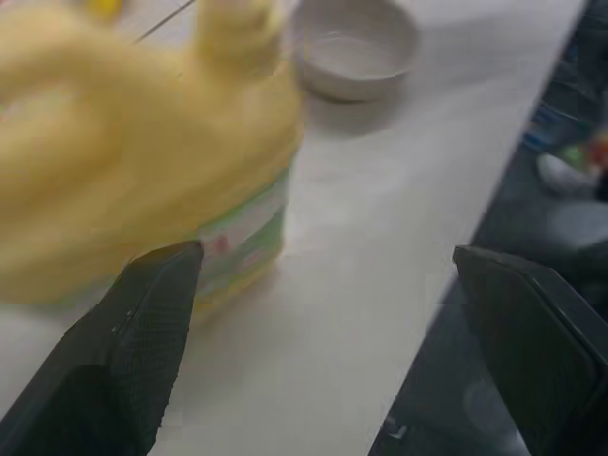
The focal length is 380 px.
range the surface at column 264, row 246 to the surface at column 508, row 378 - 14.3 cm.
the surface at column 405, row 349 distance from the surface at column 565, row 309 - 24.3 cm.
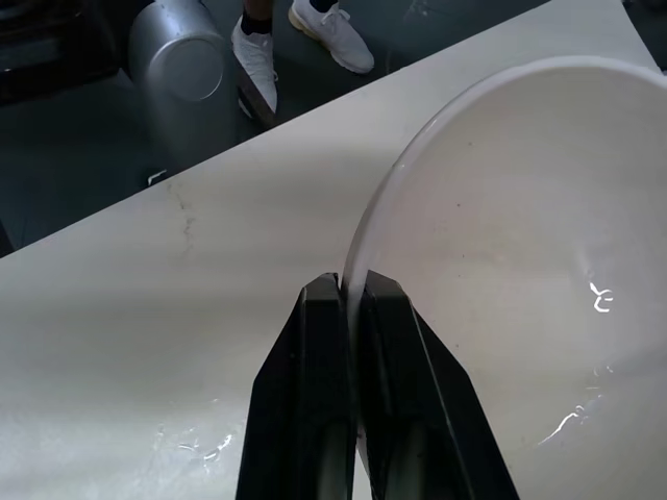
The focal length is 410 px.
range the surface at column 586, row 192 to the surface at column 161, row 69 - 35.2 cm.
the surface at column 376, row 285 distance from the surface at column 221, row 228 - 18.7 cm.
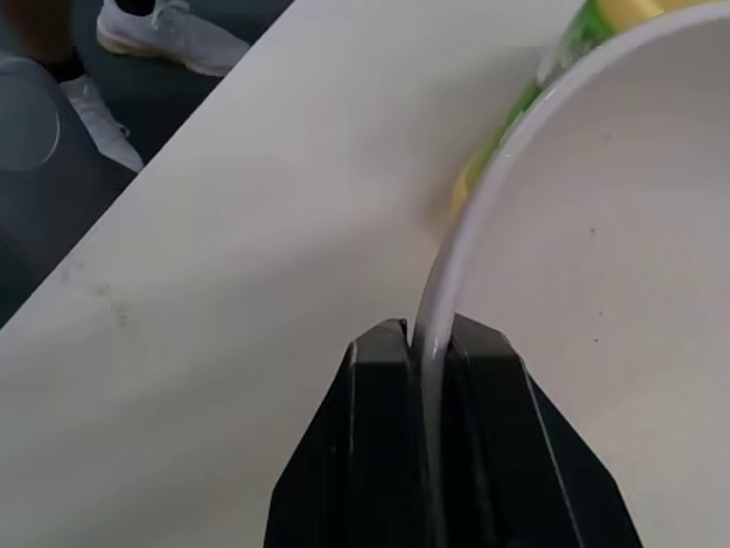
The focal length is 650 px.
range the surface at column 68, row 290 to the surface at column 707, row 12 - 22.3 cm.
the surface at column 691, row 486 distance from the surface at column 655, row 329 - 3.4 cm.
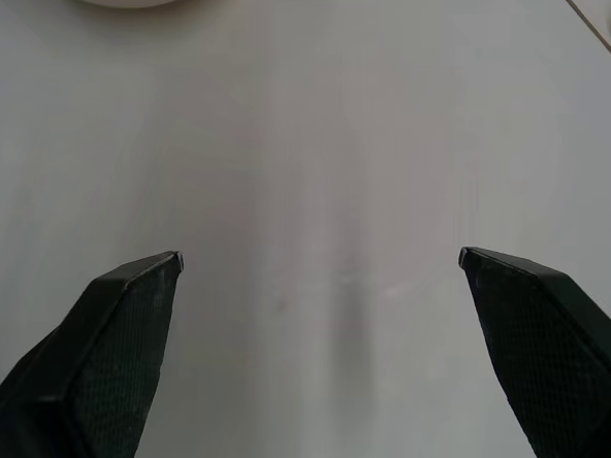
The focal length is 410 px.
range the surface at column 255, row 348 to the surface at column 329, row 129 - 11.2 cm.
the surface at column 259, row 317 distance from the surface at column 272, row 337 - 1.0 cm.
